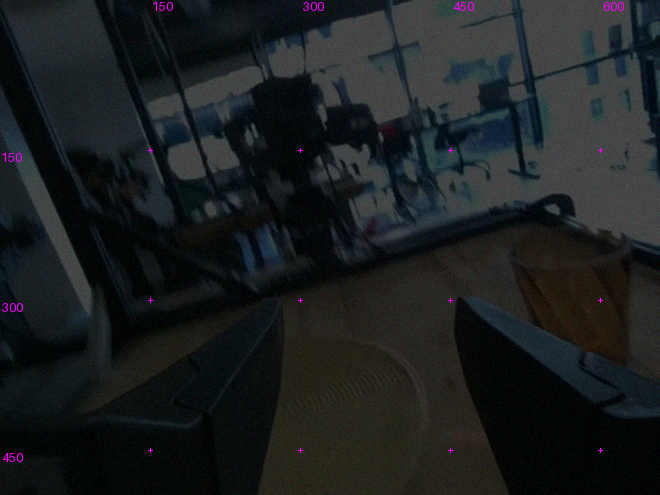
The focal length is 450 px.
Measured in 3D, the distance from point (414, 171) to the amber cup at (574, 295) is four hundred thirteen centimetres.
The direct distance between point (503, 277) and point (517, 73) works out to four hundred twenty-eight centimetres.
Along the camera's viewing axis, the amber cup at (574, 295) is thirty-three centimetres out.
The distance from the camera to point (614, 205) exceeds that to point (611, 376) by two hundred ninety-seven centimetres.
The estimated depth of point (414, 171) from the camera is four hundred thirty-three centimetres.
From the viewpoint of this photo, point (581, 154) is four hundred twenty-one centimetres away.
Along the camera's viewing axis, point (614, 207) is three hundred one centimetres out.
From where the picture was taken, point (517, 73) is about four hundred twenty centimetres away.
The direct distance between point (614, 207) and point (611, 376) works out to three hundred fifty-two centimetres.
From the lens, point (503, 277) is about fifty-nine centimetres away.
